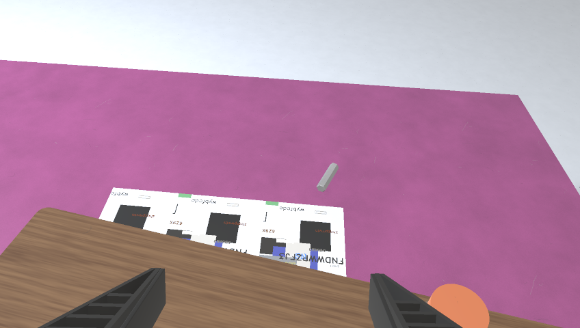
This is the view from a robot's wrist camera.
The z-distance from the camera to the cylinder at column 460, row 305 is 292mm.
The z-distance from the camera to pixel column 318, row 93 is 535mm.
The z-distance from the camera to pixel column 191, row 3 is 2617mm.
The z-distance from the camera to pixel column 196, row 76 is 542mm.
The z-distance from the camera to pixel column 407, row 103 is 532mm.
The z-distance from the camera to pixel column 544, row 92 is 2188mm.
